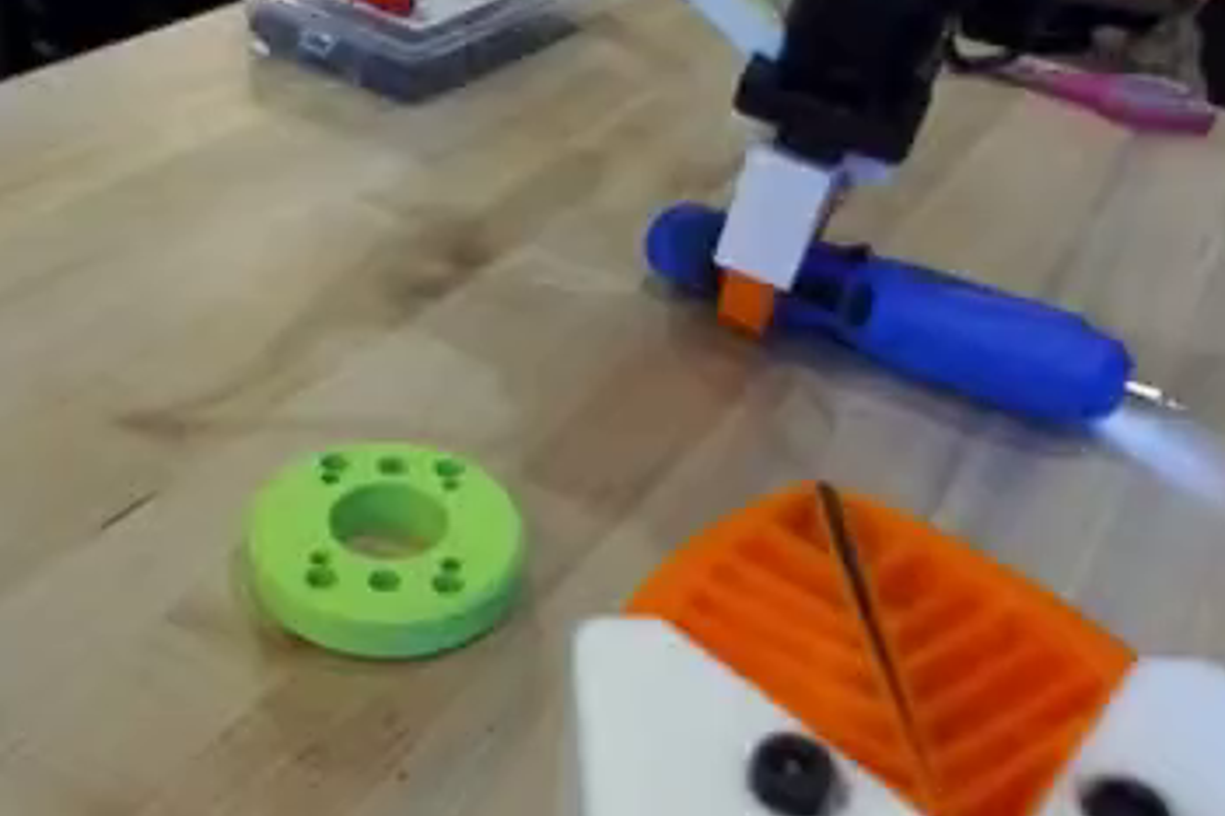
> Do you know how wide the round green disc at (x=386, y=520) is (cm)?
8.5
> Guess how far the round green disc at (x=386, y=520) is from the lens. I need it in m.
0.428
